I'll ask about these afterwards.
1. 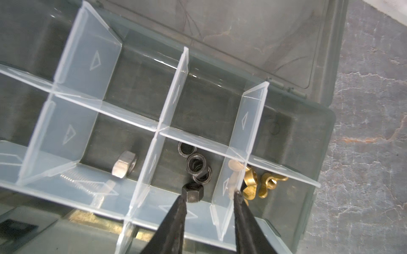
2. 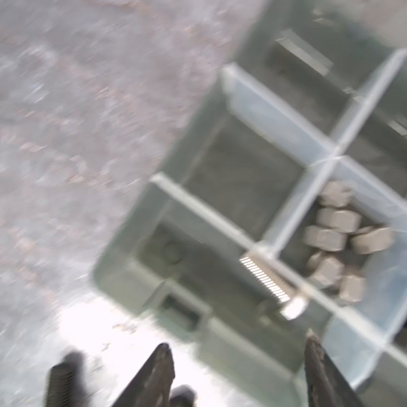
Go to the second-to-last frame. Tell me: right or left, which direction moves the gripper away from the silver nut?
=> right
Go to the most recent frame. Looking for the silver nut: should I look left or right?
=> right
